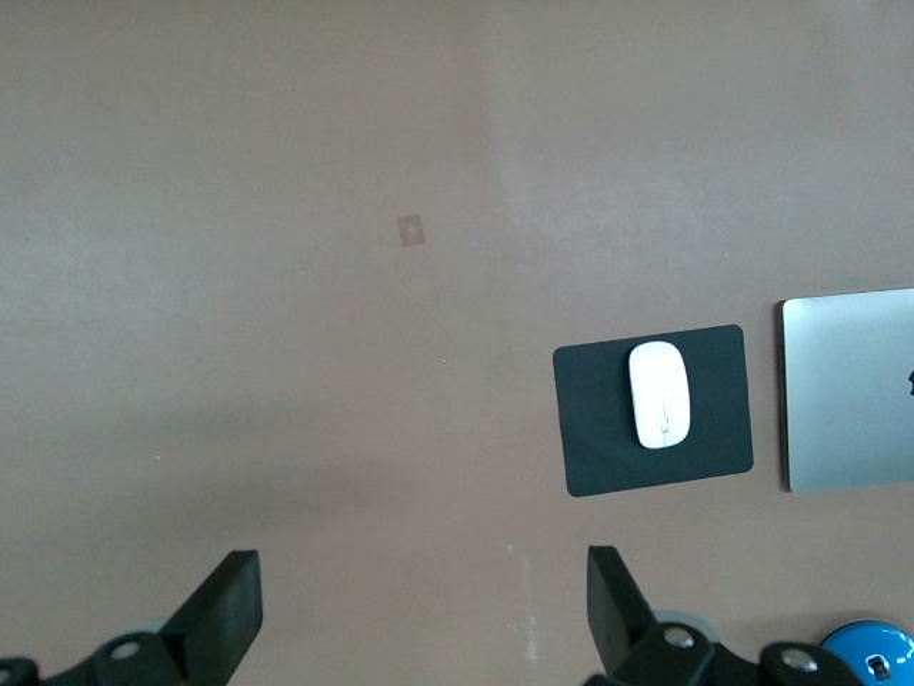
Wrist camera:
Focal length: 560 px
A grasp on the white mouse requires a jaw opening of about 5.8 centimeters.
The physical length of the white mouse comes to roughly 11.3 centimeters.
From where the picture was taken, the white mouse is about 57.6 centimeters away.
